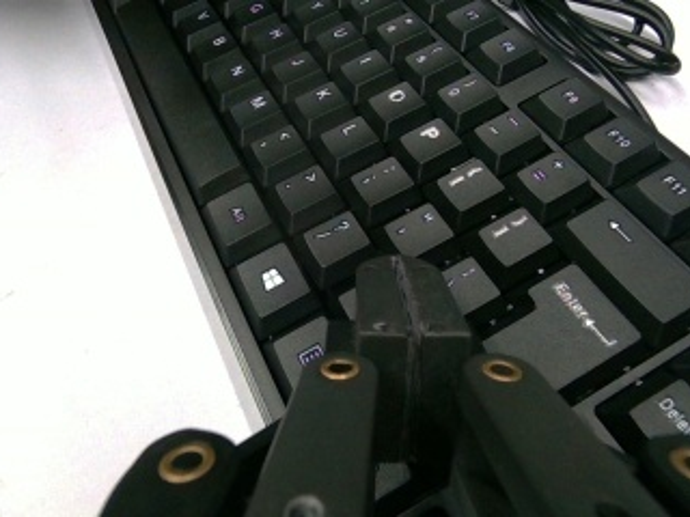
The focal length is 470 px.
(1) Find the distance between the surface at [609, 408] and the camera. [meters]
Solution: About 0.10 m.
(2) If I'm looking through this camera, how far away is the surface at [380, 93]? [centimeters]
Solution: About 15 cm.
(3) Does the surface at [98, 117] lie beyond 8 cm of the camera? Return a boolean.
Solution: True
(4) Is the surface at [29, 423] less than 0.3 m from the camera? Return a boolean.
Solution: True
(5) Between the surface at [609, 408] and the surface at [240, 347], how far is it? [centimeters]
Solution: About 8 cm.
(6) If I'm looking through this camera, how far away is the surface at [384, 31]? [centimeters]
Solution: About 16 cm.
